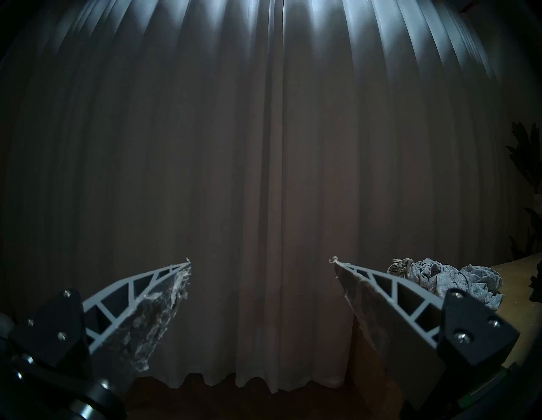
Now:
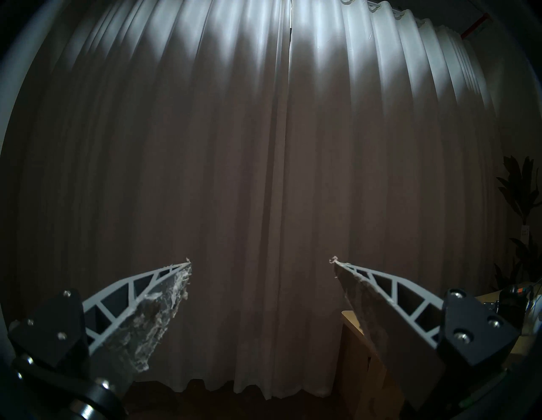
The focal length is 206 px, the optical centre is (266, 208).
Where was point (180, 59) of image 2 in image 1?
[165, 28]
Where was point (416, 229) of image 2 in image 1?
[430, 200]
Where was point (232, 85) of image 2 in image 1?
[222, 48]
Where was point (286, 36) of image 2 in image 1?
out of view
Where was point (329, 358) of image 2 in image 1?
[340, 345]
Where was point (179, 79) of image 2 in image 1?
[164, 46]
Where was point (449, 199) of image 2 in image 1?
[461, 168]
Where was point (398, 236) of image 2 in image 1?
[411, 208]
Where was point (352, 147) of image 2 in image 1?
[357, 110]
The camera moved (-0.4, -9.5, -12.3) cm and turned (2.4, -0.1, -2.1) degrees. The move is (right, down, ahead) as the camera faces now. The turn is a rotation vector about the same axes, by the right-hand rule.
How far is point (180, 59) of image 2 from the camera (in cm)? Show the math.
Match in image 1: (165, 28)
Lens distortion: too large to triangulate
Estimated depth ~ 113.0 cm
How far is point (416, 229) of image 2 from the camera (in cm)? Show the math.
Match in image 1: (430, 200)
Lens distortion: too large to triangulate
Estimated depth ~ 114.8 cm
